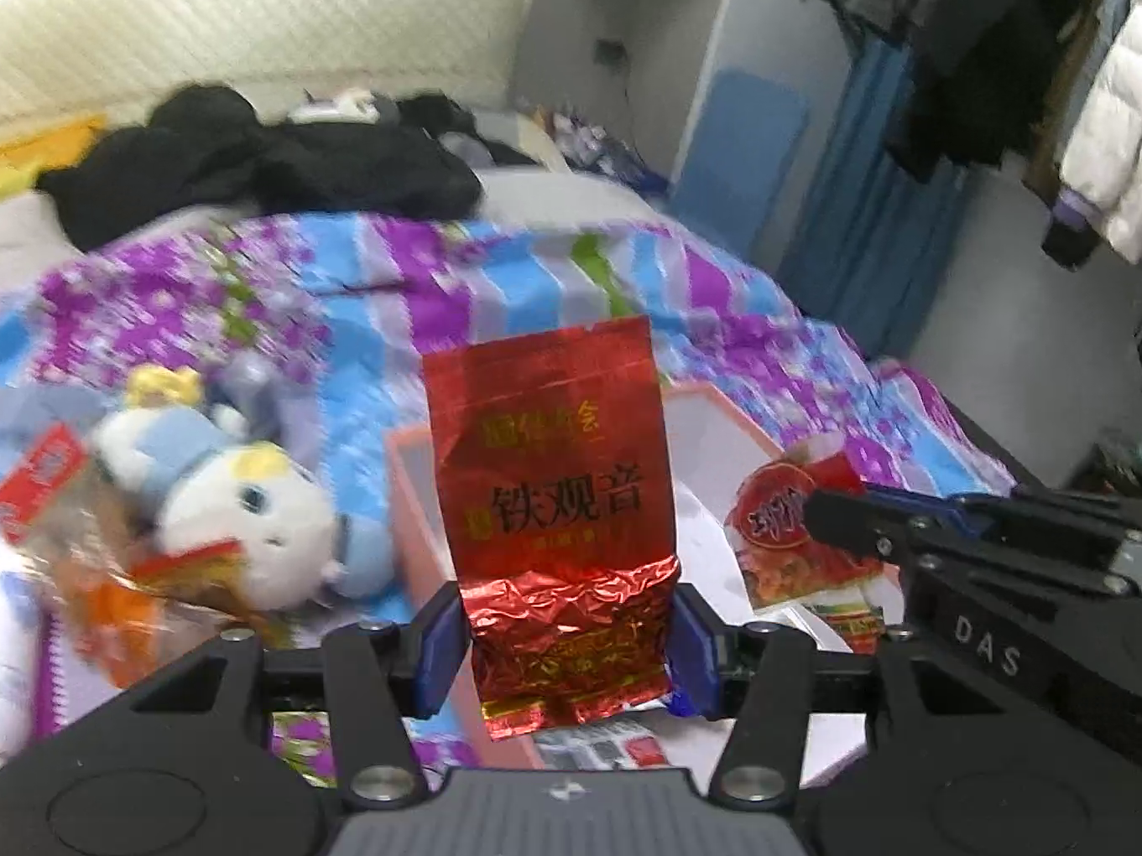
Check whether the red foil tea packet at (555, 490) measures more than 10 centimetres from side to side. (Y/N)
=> N
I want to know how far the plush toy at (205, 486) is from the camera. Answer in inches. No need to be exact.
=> 15
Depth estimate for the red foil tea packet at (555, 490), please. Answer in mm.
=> 139
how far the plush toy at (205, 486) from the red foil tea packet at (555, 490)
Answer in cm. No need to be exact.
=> 34
